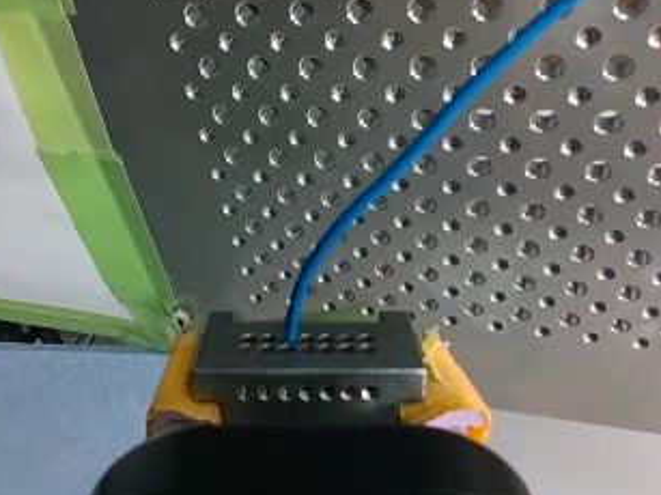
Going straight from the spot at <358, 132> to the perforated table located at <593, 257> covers 4.3 in.
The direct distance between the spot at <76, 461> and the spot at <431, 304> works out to 13.2 in.
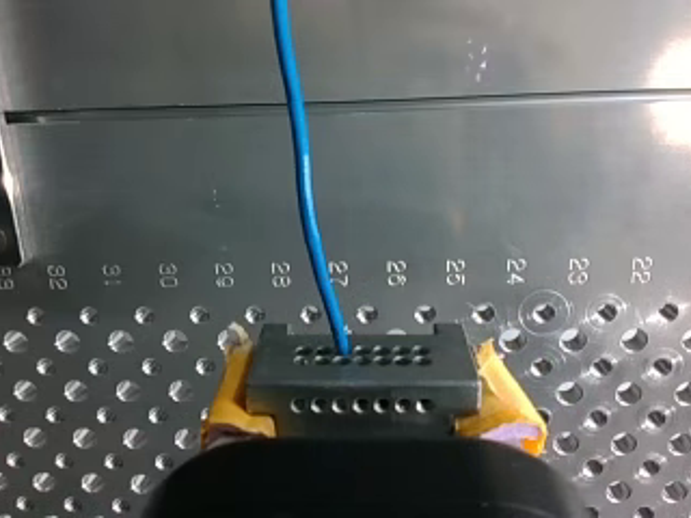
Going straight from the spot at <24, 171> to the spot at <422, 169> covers 5.3 in.
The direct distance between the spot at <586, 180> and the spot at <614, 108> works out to 0.9 in.
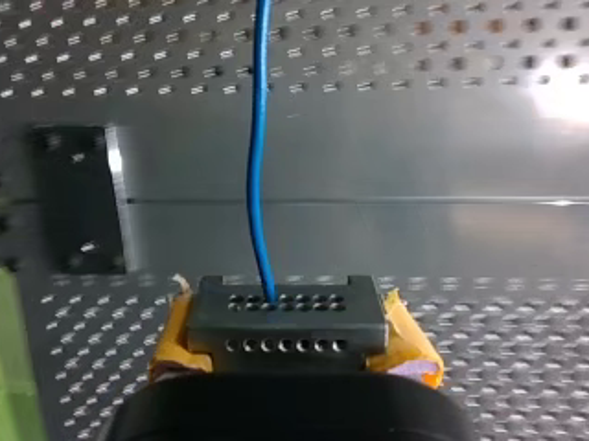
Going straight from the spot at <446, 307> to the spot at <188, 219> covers 7.0 in.
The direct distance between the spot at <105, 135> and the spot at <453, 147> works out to 8.3 in.
